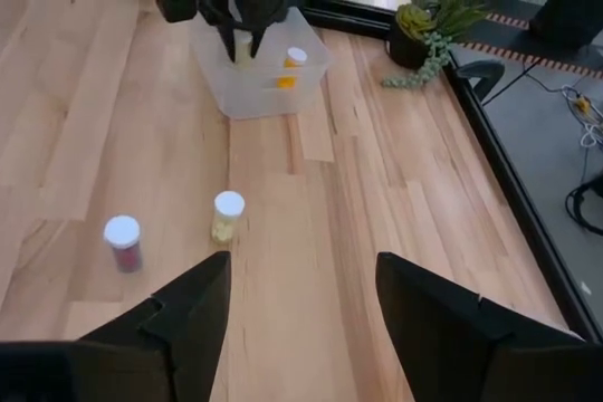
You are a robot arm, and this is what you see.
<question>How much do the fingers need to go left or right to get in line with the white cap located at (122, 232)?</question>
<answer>Left: 5 inches</answer>
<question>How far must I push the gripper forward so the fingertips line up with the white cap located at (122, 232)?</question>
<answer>6 inches</answer>
